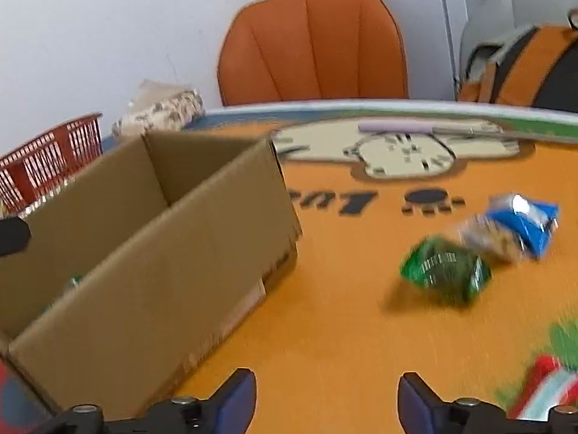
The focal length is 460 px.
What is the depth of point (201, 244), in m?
0.25
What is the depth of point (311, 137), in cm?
54.6
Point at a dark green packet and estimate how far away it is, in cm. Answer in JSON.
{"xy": [445, 268], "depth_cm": 26.1}
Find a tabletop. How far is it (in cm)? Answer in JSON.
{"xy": [311, 332], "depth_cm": 28.5}
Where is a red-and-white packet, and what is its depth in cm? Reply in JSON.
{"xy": [549, 390], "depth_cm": 19.3}
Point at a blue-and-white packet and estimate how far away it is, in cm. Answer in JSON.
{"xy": [516, 226], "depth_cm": 29.2}
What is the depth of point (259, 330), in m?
0.30
